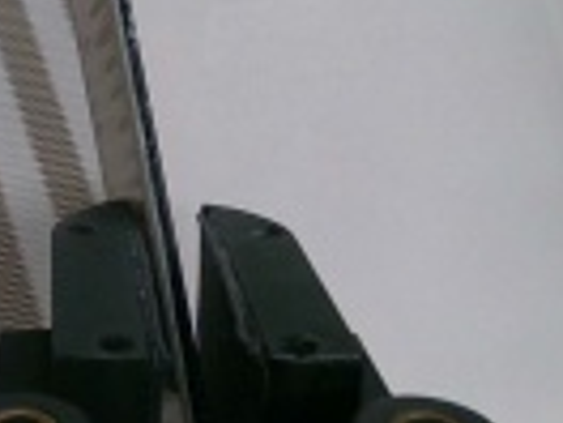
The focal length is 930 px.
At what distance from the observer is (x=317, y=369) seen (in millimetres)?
76

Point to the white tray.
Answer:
[420,104]

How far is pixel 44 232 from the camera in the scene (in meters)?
0.216

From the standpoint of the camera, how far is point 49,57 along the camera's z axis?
9.59 inches

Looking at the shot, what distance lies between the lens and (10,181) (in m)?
0.219
